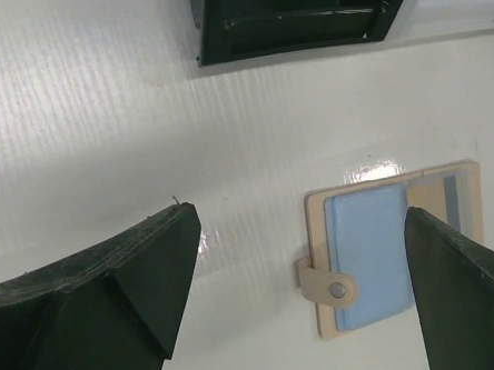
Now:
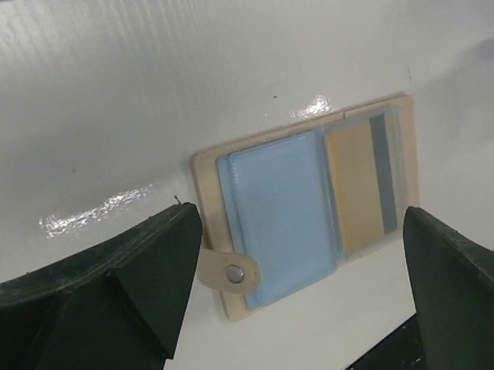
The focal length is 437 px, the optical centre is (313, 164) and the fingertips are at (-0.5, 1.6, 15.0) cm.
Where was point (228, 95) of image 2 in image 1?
[336, 151]
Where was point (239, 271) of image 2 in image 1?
[342, 288]
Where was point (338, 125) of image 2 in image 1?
[418, 181]
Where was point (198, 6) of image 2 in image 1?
[319, 85]
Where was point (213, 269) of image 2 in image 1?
[318, 285]
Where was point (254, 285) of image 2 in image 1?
[351, 301]
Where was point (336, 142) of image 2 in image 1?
[416, 196]
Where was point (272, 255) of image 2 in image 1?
[361, 284]
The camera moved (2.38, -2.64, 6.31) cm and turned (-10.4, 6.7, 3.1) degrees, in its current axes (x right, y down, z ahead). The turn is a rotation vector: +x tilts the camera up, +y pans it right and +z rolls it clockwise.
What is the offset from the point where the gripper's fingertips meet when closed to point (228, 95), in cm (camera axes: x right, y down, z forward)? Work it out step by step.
In image 1: (336, 151)
Lens distortion: small
Without the rotation = (336, 151) rotated by (10.4, -6.7, -3.1) degrees = (282, 70)
Parallax in x = 282 - 228 = 54 px
Pixels from centre = 282 - 313 = -31 px
Depth = (focal length * move right - pixels from centre * move ahead) / parallax = (437 * 2.38 - (-31) * 6.31) / 54 = (1040.06 - (-195.61)) / 54 = 1235.67 / 54 = 22.9 cm
Right of the camera = (x - centre x) * depth / focal length = (228 - 313) * 22.9 / 437 = -4.5 cm
Down from the camera = (y - centre y) * depth / focal length = (95 - 164) * 22.9 / 437 = -3.6 cm
Offset = (right, down, depth) - fingertips = (-4.5, -3.6, 22.9) - (-0.5, 1.6, 15.0) = (-4.0, -5.2, 7.9) cm
Between the fingers? no
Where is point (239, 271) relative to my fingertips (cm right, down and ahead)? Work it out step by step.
In image 1: (342, 288)
Lens distortion: small
Without the rotation = (342, 288) rotated by (10.4, -6.7, -3.1) degrees = (295, 205)
Parallax in y = 205 - 271 = -66 px
Pixels from centre = 205 - 164 = 41 px
Depth = (focal length * move down - pixels from centre * move ahead) / parallax = (437 * (-2.64) - 41 * 6.31) / (-66) = (-1153.68 - 258.71) / (-66) = -1412.39 / (-66) = 21.4 cm
Right of the camera = (x - centre x) * depth / focal length = (239 - 313) * 21.4 / 437 = -3.6 cm
Down from the camera = (y - centre y) * depth / focal length = (271 - 164) * 21.4 / 437 = 5.2 cm
Offset = (right, down, depth) - fingertips = (-3.6, 5.2, 21.4) - (-0.5, 1.6, 15.0) = (-3.1, 3.6, 6.4) cm
Between the fingers? no
